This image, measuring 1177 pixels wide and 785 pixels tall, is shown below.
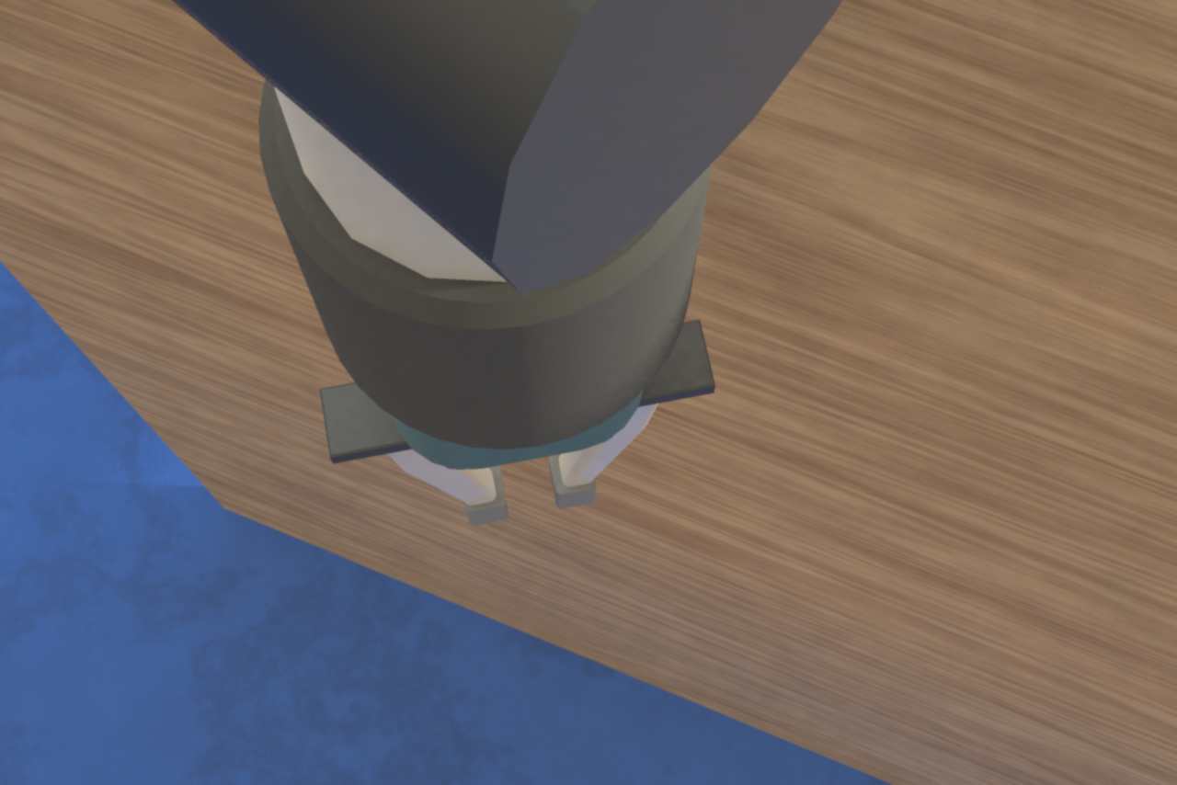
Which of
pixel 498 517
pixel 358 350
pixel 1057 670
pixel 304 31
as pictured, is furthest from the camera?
pixel 1057 670

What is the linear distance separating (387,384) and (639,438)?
0.451 m

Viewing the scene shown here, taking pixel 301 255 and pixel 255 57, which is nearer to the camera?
pixel 255 57

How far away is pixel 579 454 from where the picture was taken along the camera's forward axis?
42.3 centimetres

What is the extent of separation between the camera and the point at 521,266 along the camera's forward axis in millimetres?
177

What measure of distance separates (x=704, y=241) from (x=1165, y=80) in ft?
0.611

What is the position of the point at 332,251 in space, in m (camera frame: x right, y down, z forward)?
(-0.037, -0.021, 0.244)

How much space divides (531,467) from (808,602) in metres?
0.167

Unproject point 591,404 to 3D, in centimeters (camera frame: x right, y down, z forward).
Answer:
(0.1, 0.2, 28.9)

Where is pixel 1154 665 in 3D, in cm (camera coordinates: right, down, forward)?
(24.8, 12.0, 73.5)

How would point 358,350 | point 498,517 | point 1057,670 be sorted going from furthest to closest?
1. point 1057,670
2. point 498,517
3. point 358,350

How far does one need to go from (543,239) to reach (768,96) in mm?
49

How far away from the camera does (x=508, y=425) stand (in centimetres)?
28.7

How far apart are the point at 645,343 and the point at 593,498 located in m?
0.179

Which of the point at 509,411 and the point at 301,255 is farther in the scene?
the point at 509,411

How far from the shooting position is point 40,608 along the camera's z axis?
142.9 centimetres

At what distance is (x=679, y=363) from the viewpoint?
37.6cm

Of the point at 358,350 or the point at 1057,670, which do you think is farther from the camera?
the point at 1057,670

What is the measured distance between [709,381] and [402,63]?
0.737ft

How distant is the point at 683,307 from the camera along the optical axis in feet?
0.966

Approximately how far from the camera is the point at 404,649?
1.417 metres

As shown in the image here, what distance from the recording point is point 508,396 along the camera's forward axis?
10.73 inches

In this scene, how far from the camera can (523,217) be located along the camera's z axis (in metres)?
0.167
